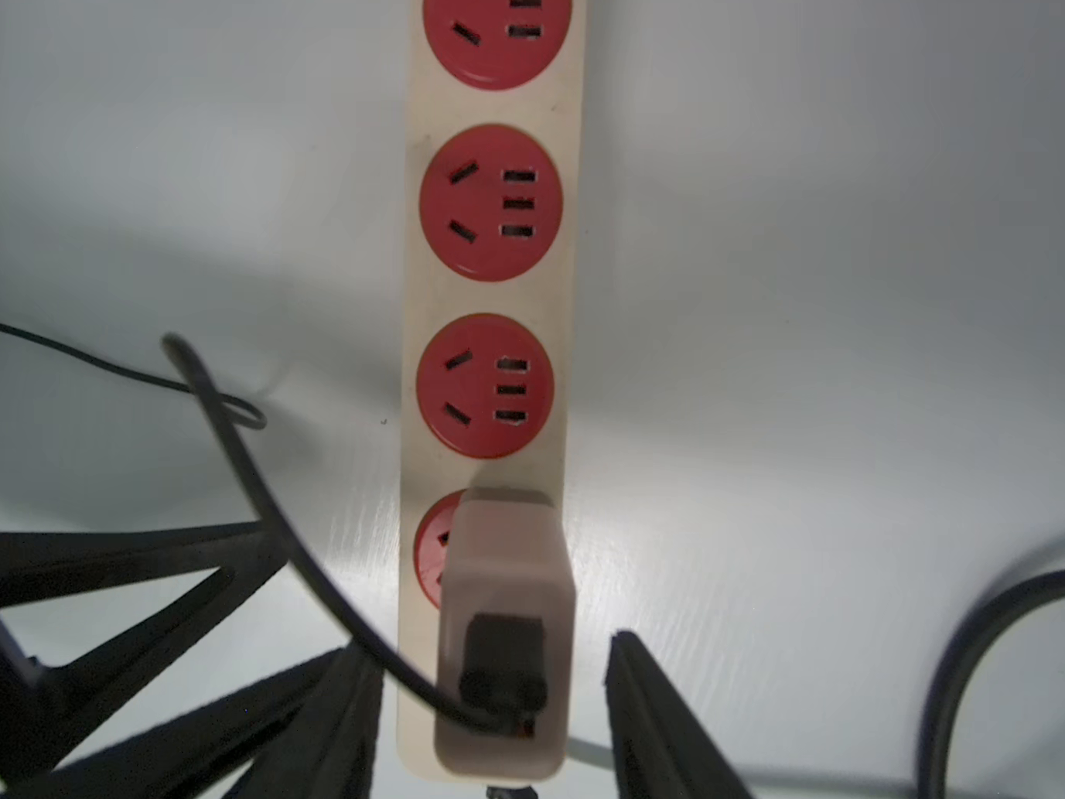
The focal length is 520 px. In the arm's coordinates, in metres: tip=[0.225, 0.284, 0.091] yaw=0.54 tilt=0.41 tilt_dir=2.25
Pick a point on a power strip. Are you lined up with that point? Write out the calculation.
Power strip: pixel (489, 297)
Going straight down, the gripper lands at: (495, 658)
Gap right in the image ≈ -0.005 m
Gap up in the image ≈ 0.064 m
Image right, in the arm's axes = (cos(yaw), sin(yaw)) = (cos(0.54), sin(0.54)) = (0.858, 0.514)
Image up, in the arm's axes = (-sin(yaw), cos(yaw)) = (-0.514, 0.858)
Move = gap right · image right + gap up · image up = -0.005 · (0.858, 0.514) + 0.064 · (-0.514, 0.858) = (-0.037, 0.052) m
Target = tip + move = (0.225, 0.284) + (-0.037, 0.052) = (0.188, 0.336) m
Distance to move = √((-0.037)² + 0.052²) = 0.064 m
Lined up (within 0.02 m)? 0.064 ≥ 0.02, so no
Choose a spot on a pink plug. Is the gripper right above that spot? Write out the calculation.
Pink plug: pixel (505, 562)
Going straight down, the gripper lands at: (495, 658)
Gap right in the image ≈ 0.002 m
Gap up in the image ≈ 0.015 m
Image right, in the arm's axes = (cos(yaw), sin(yaw)) = (cos(0.54), sin(0.54)) = (0.858, 0.514)
Image up, in the arm's axes = (-sin(yaw), cos(yaw)) = (-0.514, 0.858)
Move = gap right · image right + gap up · image up = 0.002 · (0.858, 0.514) + 0.015 · (-0.514, 0.858) = (-0.006, 0.014) m
Target = tip + move = (0.225, 0.284) + (-0.006, 0.014) = (0.219, 0.298) m
Distance to move = √((-0.006)² + 0.014²) = 0.015 m
Lined up (within 0.02 m)? 0.015 < 0.02, so yes
